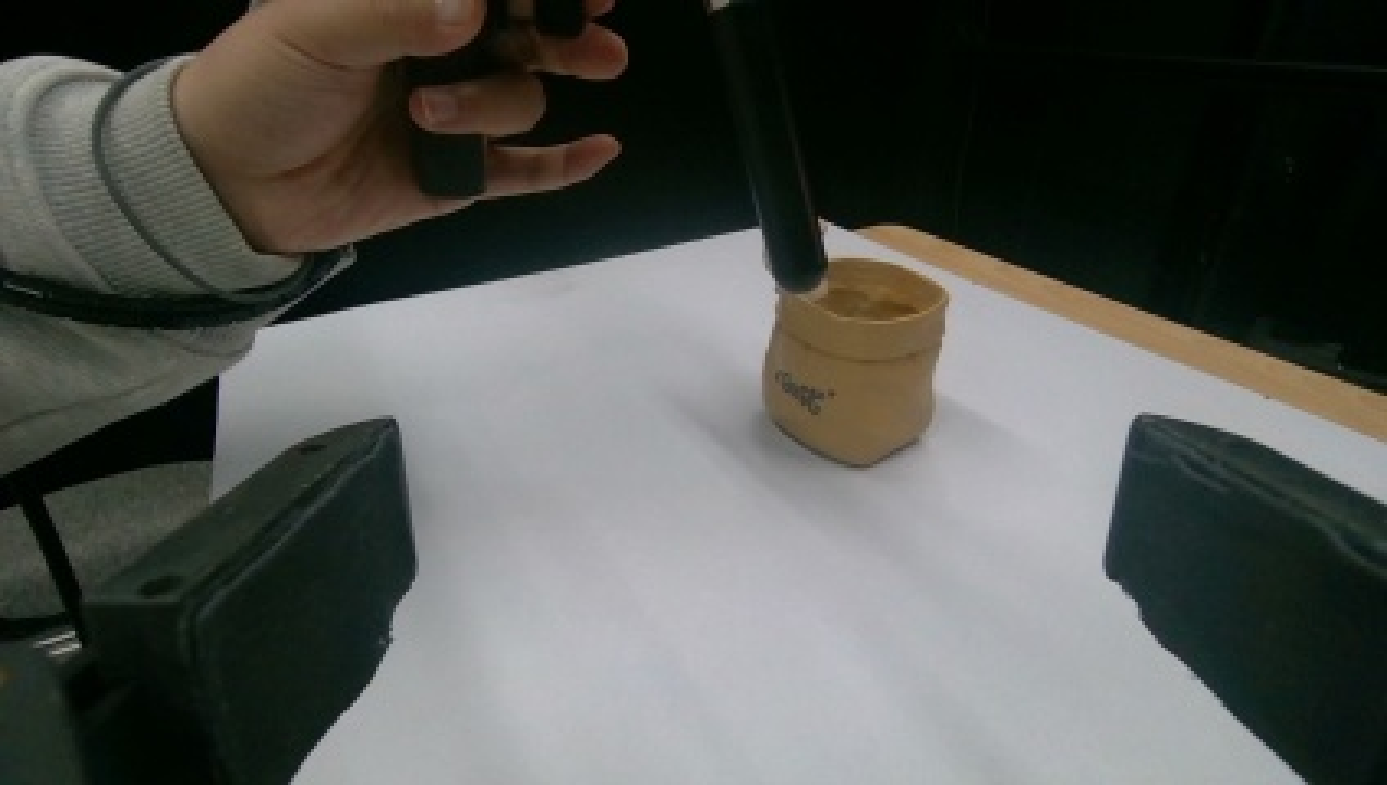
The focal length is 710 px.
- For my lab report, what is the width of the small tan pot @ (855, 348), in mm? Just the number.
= 75
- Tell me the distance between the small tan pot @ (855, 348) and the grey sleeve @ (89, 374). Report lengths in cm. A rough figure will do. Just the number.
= 30
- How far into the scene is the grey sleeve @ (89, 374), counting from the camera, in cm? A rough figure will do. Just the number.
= 26
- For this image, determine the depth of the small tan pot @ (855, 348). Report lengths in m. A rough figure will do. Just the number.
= 0.31
